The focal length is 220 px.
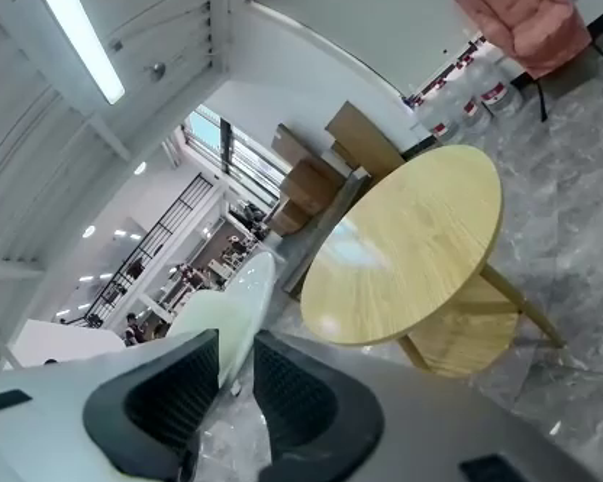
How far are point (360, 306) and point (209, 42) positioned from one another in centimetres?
333.1

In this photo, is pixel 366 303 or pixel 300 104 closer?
pixel 366 303

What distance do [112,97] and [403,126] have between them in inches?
107.59

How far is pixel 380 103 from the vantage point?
2.058 m

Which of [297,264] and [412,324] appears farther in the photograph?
[297,264]

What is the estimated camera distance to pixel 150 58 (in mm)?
1401

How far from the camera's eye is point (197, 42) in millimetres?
1845

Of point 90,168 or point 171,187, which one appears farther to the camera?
point 171,187

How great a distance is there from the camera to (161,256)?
4.138m

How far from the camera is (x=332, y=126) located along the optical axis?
2639 mm

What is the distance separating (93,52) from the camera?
26.79 inches

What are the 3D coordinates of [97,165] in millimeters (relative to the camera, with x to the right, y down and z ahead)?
(-2242, -860, 1687)

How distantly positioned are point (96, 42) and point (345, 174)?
3078 millimetres

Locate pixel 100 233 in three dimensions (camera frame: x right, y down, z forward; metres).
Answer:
(-4.316, -0.104, 3.485)

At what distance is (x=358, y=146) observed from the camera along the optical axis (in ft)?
8.728

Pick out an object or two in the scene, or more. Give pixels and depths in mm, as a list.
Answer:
- table [405,245]: 454 mm

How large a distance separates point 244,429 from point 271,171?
425.1 centimetres

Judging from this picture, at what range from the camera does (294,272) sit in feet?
8.604
